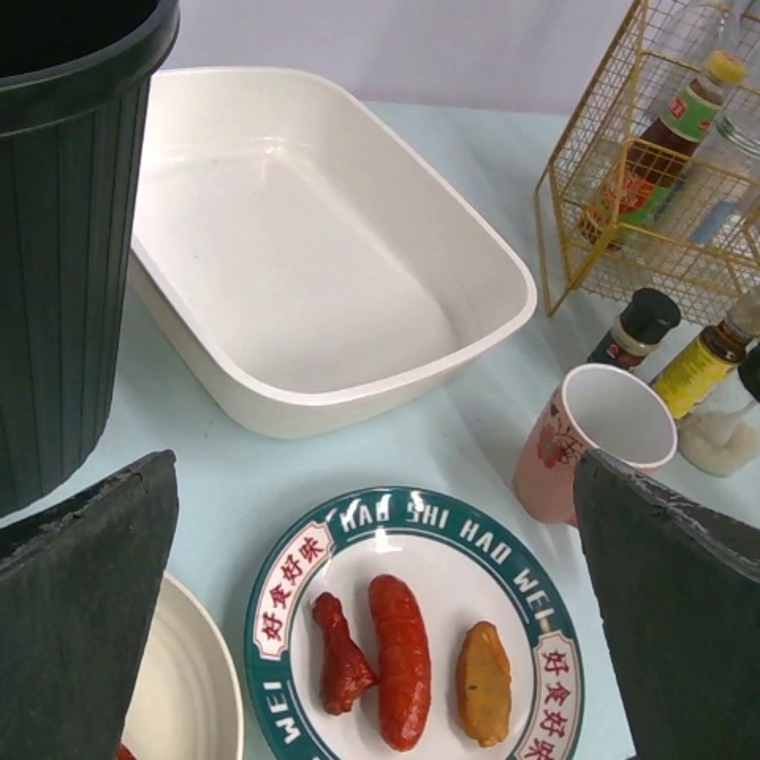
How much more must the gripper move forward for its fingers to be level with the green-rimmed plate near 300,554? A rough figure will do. Roughly 10 cm ahead of the tips.
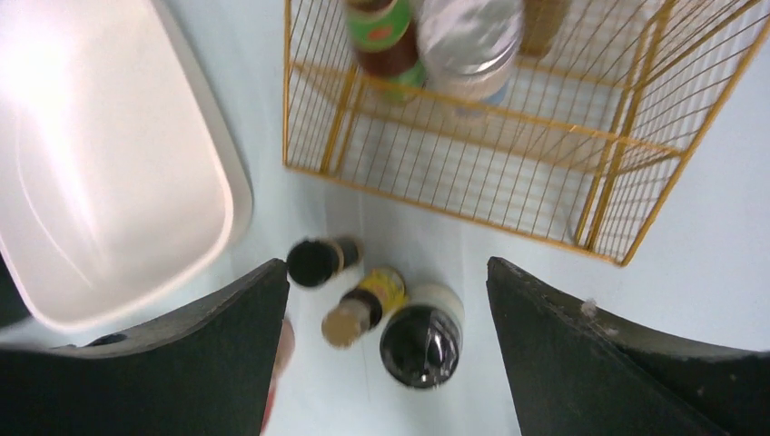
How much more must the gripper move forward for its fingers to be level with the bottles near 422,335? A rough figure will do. Roughly 4 cm ahead of the tips.
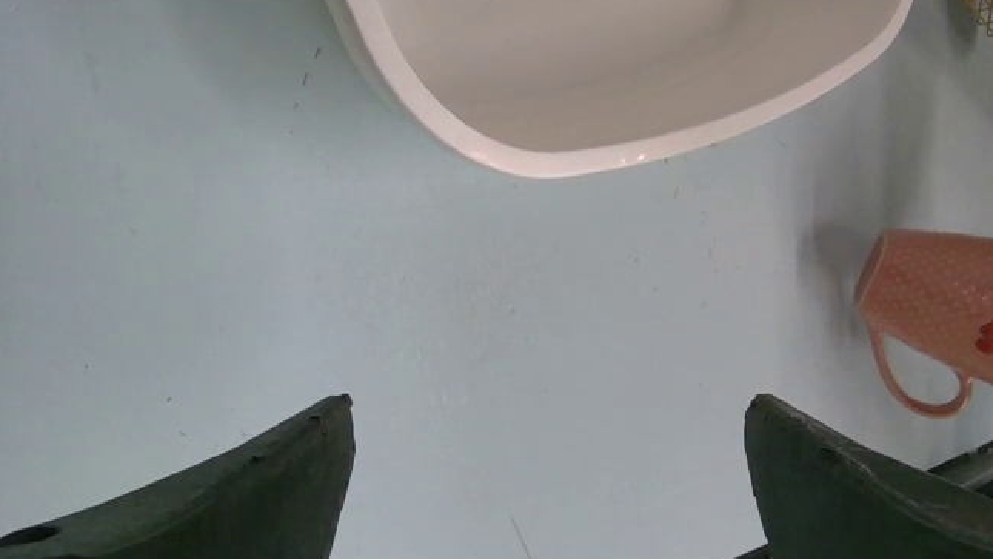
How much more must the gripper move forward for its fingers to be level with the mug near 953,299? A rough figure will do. Roughly 16 cm ahead of the tips.
